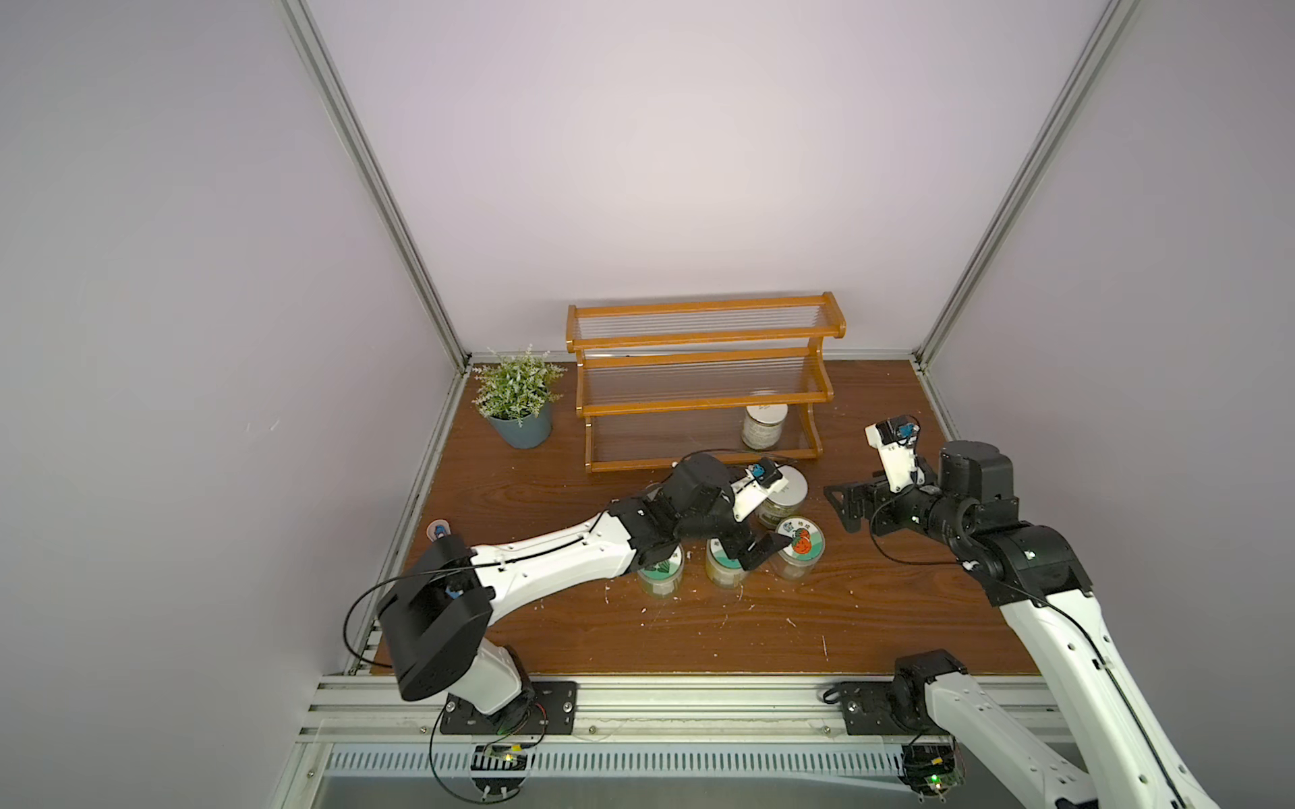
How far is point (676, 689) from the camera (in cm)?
77.8
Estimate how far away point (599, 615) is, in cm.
84.5
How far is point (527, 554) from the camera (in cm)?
49.1
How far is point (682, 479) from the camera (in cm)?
60.2
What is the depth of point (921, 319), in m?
1.184
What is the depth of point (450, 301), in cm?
116.5
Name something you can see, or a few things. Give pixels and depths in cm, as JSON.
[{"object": "potted green plant", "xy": [516, 395], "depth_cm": 96.5}]
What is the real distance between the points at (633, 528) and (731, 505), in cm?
17.2
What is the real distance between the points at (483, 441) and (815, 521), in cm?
70.9
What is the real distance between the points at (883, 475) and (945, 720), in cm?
30.9
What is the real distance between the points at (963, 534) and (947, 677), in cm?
26.9
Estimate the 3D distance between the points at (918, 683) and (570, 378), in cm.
74.6
